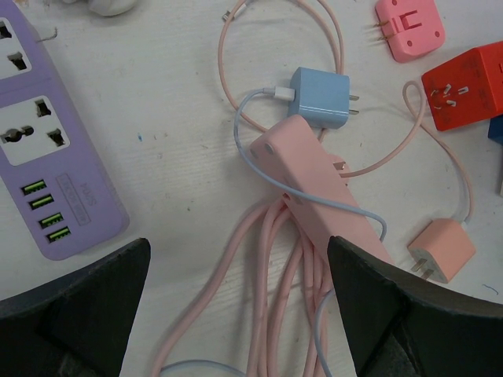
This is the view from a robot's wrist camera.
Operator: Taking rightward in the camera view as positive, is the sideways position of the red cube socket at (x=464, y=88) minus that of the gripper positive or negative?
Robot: positive
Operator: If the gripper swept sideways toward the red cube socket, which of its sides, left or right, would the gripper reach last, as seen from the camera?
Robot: right
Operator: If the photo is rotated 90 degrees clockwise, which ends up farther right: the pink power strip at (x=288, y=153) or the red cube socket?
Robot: the red cube socket
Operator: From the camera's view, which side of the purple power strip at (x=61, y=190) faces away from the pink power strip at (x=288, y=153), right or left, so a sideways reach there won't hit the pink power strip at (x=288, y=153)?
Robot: left
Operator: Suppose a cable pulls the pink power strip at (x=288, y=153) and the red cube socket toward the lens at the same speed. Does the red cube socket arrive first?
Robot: no
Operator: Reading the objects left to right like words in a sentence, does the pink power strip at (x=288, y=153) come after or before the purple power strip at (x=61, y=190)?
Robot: after
